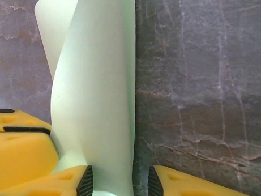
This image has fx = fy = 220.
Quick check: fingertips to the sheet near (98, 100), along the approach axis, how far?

Looks like 1.1 centimetres.

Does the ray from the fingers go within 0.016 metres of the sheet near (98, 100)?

no

